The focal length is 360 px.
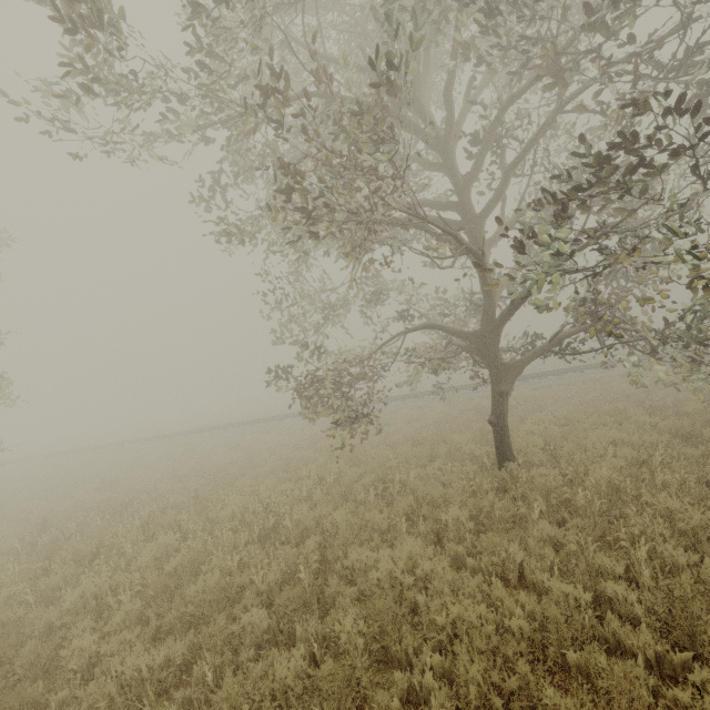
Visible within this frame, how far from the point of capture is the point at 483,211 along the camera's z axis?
875 cm

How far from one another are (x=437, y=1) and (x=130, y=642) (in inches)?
476

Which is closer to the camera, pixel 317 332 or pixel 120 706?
pixel 120 706

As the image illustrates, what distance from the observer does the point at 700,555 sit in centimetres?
454

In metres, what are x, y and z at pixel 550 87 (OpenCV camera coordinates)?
(3.28, -4.49, 5.95)

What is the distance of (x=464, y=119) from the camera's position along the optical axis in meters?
8.84

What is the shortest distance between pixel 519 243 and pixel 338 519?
606 cm

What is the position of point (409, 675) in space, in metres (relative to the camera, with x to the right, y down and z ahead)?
(0.58, 3.38, 3.75)

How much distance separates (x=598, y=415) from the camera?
38.5 ft

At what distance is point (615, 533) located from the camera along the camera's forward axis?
16.6 feet

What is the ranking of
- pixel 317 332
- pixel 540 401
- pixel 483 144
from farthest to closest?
pixel 540 401 → pixel 317 332 → pixel 483 144

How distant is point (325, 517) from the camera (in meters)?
7.84

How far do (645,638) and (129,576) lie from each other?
739 centimetres

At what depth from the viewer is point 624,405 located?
12430 millimetres

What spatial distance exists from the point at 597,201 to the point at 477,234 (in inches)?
129

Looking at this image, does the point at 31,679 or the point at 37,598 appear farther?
the point at 37,598

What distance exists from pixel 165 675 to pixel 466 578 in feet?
13.2

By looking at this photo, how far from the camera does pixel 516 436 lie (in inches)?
433

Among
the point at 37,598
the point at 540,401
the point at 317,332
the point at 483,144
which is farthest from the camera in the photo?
the point at 540,401

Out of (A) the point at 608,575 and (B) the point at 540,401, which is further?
(B) the point at 540,401

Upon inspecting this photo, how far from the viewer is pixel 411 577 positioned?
498 cm

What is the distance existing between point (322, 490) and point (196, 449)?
14510 mm
